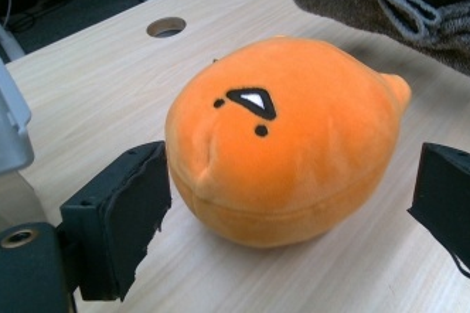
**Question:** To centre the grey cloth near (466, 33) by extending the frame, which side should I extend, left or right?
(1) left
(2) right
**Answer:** (2) right

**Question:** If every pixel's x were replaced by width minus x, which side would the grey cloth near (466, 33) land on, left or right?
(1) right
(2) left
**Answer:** (2) left

